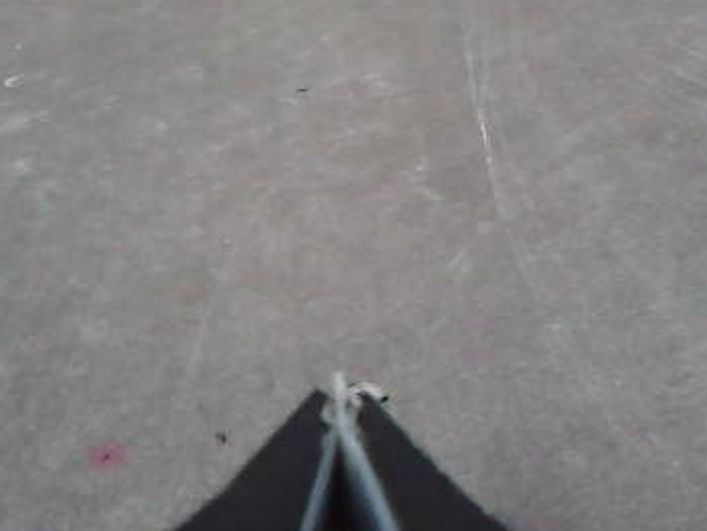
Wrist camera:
depth of the surface at (325,511)	4 inches
depth of the surface at (695,142)	16 inches
depth of the surface at (203,86)	20 inches
depth of the surface at (462,408)	11 inches
depth of the surface at (373,230)	15 inches
depth of the surface at (416,9)	22 inches
